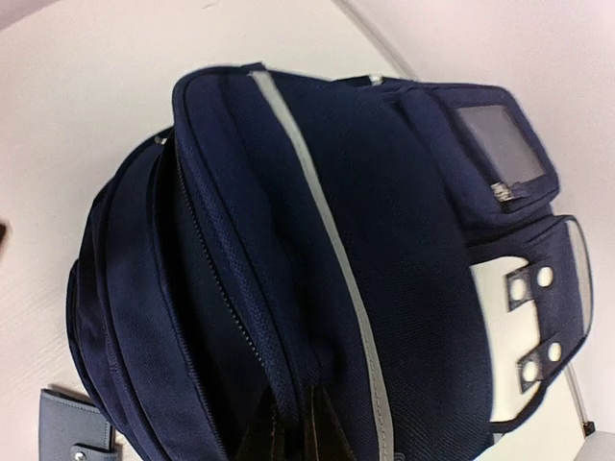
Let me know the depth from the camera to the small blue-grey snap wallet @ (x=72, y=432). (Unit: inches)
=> 8.4
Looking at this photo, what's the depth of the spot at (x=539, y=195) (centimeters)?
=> 20.4
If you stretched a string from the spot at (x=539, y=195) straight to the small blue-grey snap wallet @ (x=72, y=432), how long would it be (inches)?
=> 17.4
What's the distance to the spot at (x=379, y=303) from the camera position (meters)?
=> 0.138
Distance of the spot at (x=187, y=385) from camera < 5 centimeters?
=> no
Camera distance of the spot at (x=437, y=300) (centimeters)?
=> 15.3
